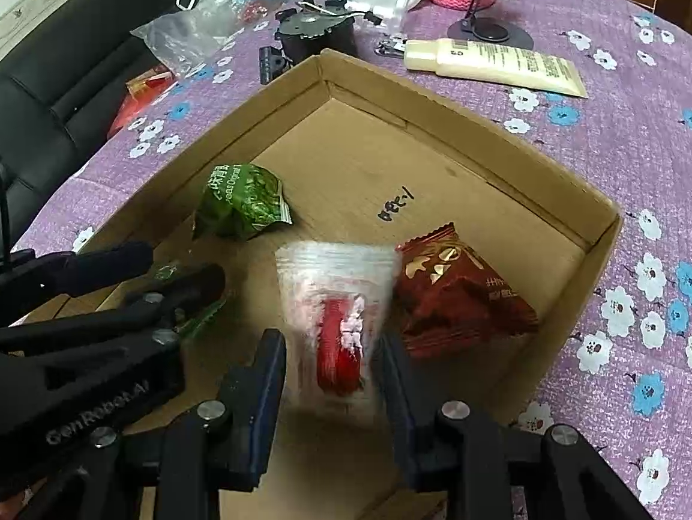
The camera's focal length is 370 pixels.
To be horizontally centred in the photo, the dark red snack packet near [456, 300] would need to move left.
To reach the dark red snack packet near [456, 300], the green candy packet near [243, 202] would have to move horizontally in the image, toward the right.
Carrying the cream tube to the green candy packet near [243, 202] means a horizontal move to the left in the frame.
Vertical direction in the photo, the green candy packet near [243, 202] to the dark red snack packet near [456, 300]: down.
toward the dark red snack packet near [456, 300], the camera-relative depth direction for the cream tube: closer
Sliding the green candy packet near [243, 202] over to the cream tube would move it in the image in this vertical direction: up.
